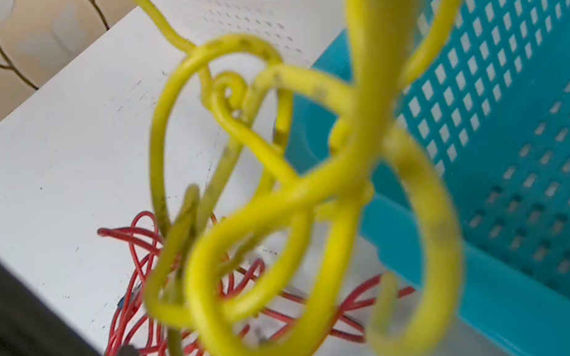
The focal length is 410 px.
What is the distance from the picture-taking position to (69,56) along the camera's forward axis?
0.544 m

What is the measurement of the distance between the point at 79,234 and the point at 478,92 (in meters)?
0.285

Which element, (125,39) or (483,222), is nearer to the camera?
(483,222)

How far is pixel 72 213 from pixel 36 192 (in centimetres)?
6.5

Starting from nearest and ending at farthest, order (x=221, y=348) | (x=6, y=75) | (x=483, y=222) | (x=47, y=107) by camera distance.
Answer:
(x=221, y=348), (x=483, y=222), (x=47, y=107), (x=6, y=75)

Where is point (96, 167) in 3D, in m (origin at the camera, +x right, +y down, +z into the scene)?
(-0.169, -0.008, 0.349)

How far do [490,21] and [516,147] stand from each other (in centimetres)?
6.4

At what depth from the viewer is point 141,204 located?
30.9cm

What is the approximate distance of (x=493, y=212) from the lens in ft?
0.762

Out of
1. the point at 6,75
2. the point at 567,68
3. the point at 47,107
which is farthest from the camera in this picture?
the point at 6,75

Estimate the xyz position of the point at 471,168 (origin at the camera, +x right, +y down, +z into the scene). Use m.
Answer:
(0.093, -0.007, 0.241)

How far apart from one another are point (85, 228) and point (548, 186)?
0.971ft

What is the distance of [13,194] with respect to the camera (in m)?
0.367

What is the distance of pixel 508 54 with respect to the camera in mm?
243

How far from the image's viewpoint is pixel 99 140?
0.368 metres

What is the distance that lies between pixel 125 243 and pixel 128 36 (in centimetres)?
27.5

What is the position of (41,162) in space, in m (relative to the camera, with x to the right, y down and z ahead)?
(-0.246, -0.013, 0.380)

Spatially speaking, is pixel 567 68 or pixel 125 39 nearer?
pixel 567 68

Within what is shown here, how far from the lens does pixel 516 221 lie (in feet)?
0.747

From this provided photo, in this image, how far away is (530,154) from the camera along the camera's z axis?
242mm

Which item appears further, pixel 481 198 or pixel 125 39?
pixel 125 39

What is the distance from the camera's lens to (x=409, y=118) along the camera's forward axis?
8.08 inches

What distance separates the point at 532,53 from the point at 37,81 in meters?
0.565
